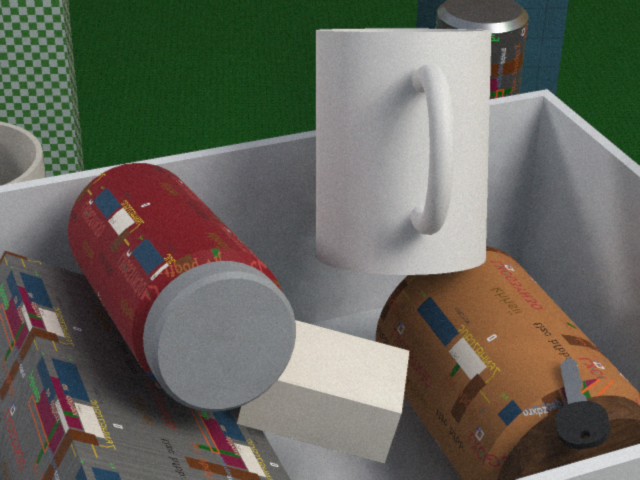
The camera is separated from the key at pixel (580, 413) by 512 mm.
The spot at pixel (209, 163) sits 618 mm from the camera.
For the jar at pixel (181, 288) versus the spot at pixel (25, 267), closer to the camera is the jar at pixel (181, 288).
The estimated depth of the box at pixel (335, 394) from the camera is 508 mm.
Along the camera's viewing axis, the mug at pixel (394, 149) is 539 mm out.
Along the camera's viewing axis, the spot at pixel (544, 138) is 683 mm out.
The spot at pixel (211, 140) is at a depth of 2809 mm.
